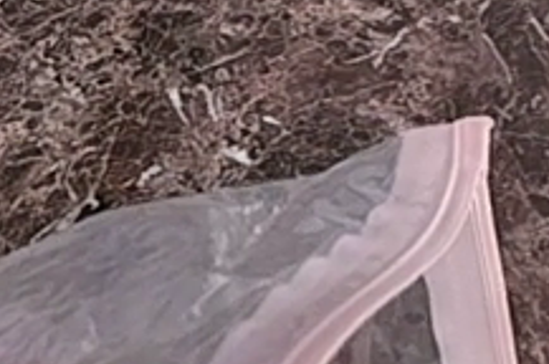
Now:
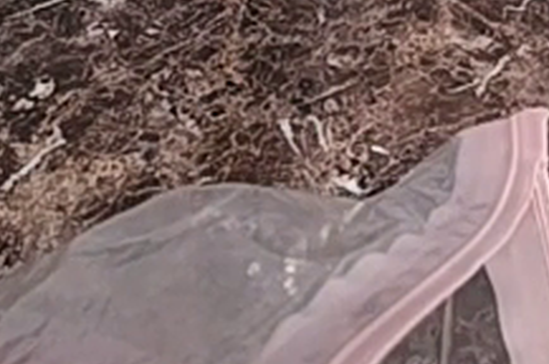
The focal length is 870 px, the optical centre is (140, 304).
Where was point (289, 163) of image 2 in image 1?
[177, 132]
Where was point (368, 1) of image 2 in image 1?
out of view
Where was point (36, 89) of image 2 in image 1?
out of view
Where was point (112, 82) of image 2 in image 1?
out of view
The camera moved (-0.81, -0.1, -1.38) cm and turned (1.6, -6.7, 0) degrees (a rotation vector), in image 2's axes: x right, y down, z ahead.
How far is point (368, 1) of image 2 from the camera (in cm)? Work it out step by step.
Same point in image 1: out of view, so can't triangulate
Depth by eye ≈ 49.3 cm
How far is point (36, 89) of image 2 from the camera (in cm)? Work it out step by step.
Same point in image 1: out of view, so can't triangulate
Depth by eye ≈ 44.2 cm
